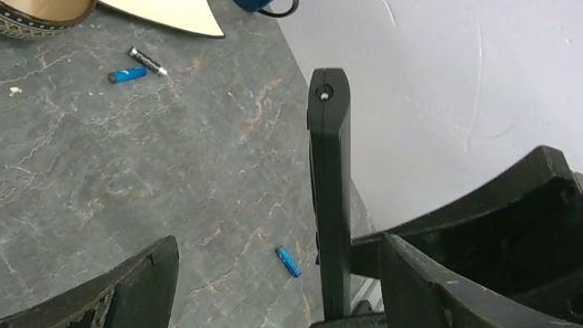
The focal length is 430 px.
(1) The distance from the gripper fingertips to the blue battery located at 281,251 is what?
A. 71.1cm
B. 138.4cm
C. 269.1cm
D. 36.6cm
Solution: D
